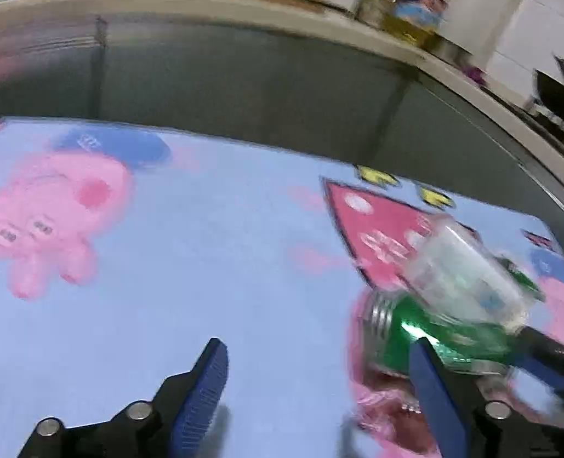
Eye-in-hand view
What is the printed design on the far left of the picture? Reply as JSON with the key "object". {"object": "pink cartoon character"}
If you measured straight from the spot at pixel <331, 244> to the point at <268, 82> with a ruler, what would you get? I need it in metres. Format: JSON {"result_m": 0.472}
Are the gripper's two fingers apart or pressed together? Apart
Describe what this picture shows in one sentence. A blurry view from a gripper shows a light blue surface with pink cartoon designs, with a green object and a whitish object piled on the right and a dark grey panel behind.
